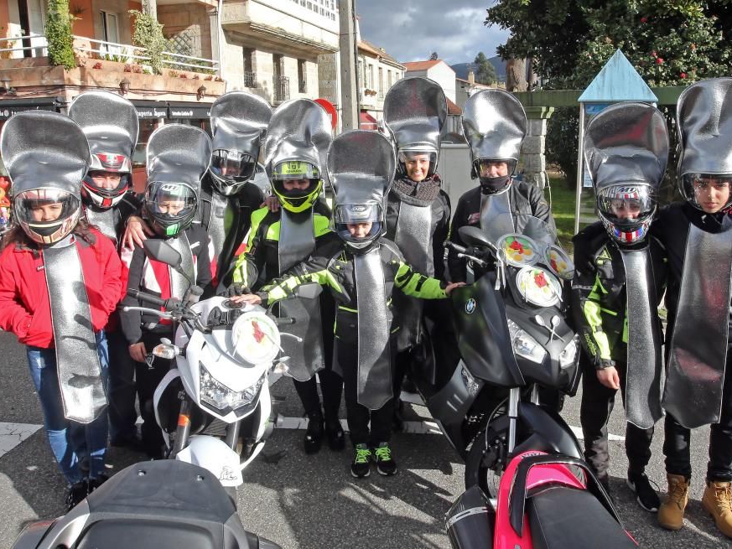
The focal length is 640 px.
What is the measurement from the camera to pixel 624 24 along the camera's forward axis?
10459mm

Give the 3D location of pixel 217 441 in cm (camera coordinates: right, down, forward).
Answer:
(-64, 72, 274)

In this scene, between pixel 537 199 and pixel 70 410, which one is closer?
pixel 70 410

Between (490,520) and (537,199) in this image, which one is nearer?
(490,520)

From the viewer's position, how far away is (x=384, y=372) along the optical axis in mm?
3557

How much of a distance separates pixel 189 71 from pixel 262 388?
57.3ft

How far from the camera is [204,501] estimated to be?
6.16 ft

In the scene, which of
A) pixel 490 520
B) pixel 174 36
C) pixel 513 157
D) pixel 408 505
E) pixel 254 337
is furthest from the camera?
pixel 174 36

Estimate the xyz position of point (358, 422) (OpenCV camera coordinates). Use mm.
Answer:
(-44, 861, 3710)

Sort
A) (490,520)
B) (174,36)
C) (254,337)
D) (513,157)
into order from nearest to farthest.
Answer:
1. (490,520)
2. (254,337)
3. (513,157)
4. (174,36)

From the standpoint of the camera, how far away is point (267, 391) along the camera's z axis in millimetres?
3027

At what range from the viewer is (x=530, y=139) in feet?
32.7

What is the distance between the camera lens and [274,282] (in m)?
3.47

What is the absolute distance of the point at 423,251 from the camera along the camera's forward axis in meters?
3.96

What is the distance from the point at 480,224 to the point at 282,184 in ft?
4.01

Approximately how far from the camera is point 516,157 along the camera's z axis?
4.02 meters

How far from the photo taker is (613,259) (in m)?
3.03

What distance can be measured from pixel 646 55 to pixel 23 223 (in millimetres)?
10130

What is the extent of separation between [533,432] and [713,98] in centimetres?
176

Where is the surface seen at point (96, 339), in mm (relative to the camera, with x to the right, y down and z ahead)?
(-1396, 334, 3309)

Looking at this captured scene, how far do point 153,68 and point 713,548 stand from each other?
16660 mm

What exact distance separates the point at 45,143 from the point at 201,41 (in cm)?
2028

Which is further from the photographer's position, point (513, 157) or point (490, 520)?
point (513, 157)
